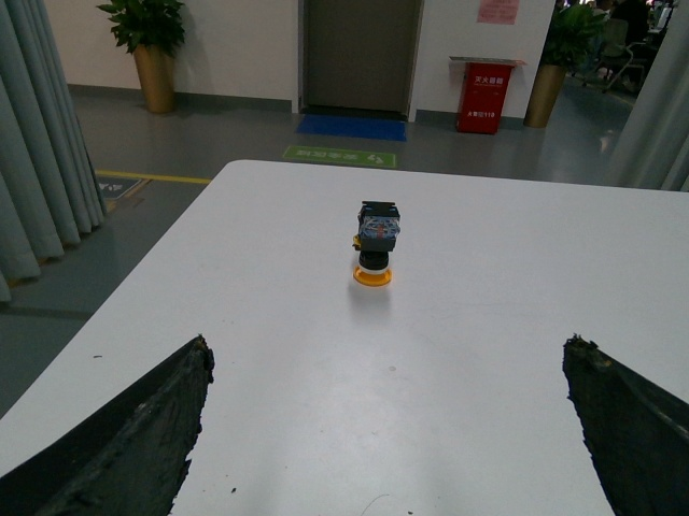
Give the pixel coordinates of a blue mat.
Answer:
(353, 127)

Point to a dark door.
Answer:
[360, 55]

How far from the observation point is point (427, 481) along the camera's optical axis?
25.0cm

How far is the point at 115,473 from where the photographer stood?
0.065m

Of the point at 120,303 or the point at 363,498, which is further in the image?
the point at 120,303

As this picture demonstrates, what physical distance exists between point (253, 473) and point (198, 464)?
1.31 inches

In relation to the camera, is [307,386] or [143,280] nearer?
[307,386]

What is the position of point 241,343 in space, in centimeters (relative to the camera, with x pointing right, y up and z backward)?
(-8.3, -6.4, -34.6)

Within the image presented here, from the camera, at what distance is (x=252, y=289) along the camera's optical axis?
0.412 m

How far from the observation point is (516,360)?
1.124ft

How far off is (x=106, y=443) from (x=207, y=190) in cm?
59.5

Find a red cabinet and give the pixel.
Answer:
[481,98]

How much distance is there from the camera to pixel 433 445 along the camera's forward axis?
27.1 cm

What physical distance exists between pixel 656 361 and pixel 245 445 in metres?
0.331

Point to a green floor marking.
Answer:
(339, 156)

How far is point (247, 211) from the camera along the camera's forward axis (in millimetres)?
566

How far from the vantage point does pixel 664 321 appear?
400 millimetres

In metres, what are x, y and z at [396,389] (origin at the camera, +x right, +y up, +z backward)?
(0.038, -0.090, -0.309)

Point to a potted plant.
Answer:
(145, 20)

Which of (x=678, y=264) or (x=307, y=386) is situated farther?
(x=678, y=264)

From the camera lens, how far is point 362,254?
1.363 ft

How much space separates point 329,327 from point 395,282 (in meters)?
0.098
